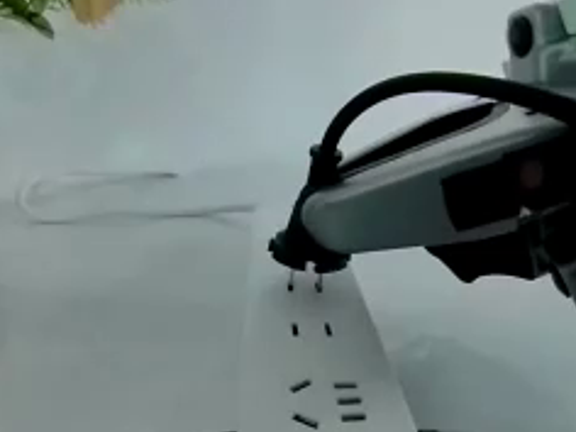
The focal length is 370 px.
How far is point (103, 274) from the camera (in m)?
0.22
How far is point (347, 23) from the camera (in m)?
0.48
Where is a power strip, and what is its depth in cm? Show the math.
Location: (325, 384)
Opposite edges: (237, 427), (413, 427)
Span in pixels = 413 − 237 = 176 px
Actual span ≈ 4.8 cm
Distance = focal length × actual span ÷ span in pixels = 370 × 4.8 ÷ 176 = 10.1 cm
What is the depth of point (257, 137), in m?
0.47
